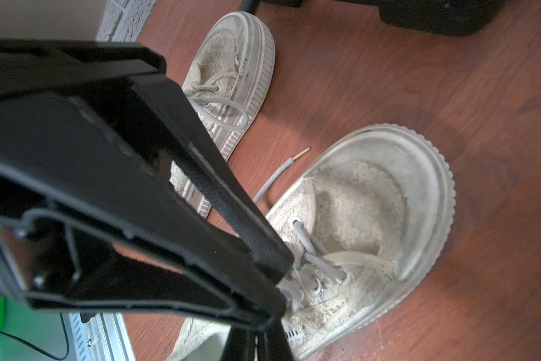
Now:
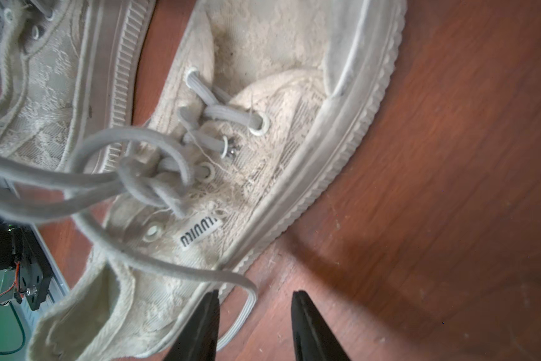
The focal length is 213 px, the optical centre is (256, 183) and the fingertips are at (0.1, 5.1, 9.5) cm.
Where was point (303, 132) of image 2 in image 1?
[373, 294]
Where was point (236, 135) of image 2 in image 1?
[325, 279]
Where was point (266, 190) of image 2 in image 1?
[340, 322]
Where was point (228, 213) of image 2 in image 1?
[309, 330]
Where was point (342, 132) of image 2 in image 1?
[399, 296]
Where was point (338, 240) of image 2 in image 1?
[380, 359]
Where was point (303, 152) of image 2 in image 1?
[372, 307]
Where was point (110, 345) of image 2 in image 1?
out of view
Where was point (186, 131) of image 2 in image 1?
[293, 269]
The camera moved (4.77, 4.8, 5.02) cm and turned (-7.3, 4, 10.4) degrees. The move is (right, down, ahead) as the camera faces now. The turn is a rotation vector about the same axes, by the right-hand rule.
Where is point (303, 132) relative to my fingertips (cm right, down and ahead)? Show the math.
In image 1: (373, 294)
Lens distortion: small, but non-square pixels can throw off triangulation
Depth by eye ≈ 8.1 cm
Right of the camera = (x − centre x) × depth / focal length = (303 − 256) × 8.1 / 213 = 1.8 cm
Down from the camera = (y − centre y) × depth / focal length = (132 − 183) × 8.1 / 213 = -1.9 cm
From the fingertips = (right, down, depth) − fingertips = (1.8, -1.9, 8.1) − (0.1, 5.1, 9.5) = (1.7, -7.0, -1.4) cm
Would the fingertips close on that exact spot? no
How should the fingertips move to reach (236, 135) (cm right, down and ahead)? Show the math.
In image 1: (325, 279)
Lens distortion: small, but non-square pixels can throw off triangulation
Depth by eye ≈ 8.9 cm
Right of the camera = (x − centre x) × depth / focal length = (236 − 256) × 8.9 / 213 = -0.8 cm
Down from the camera = (y − centre y) × depth / focal length = (135 − 183) × 8.9 / 213 = -2.0 cm
From the fingertips = (right, down, depth) − fingertips = (-0.8, -2.0, 8.9) − (0.1, 5.1, 9.5) = (-0.9, -7.1, -0.6) cm
Would the fingertips close on that exact spot? no
